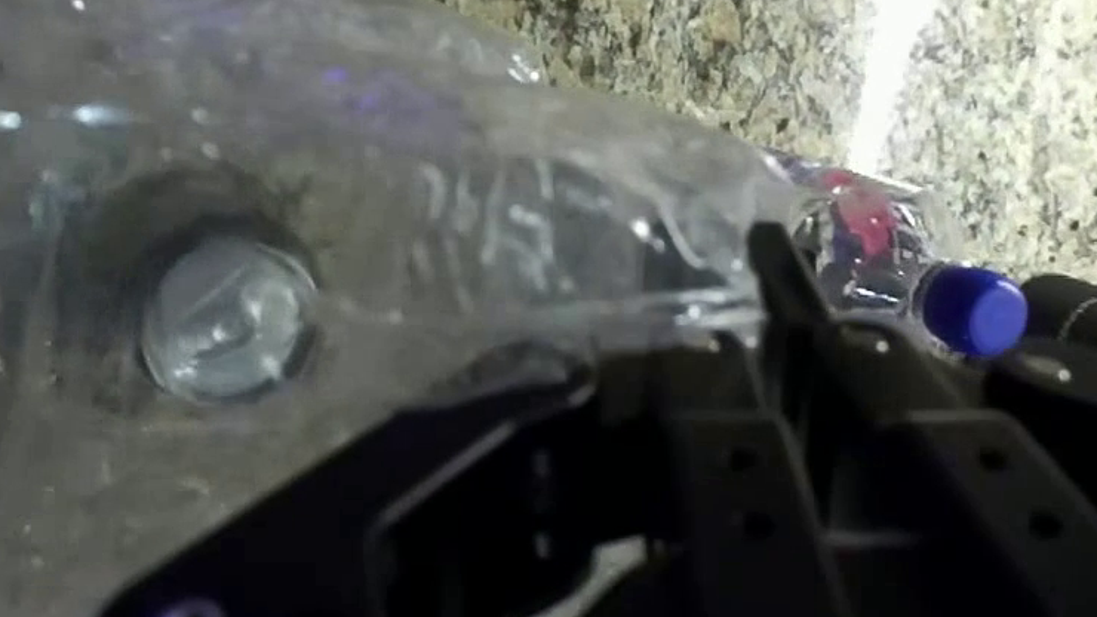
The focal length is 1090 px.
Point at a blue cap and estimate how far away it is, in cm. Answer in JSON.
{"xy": [974, 310], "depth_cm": 36.5}
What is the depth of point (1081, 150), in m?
0.609
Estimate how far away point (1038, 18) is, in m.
0.581
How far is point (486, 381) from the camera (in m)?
0.118
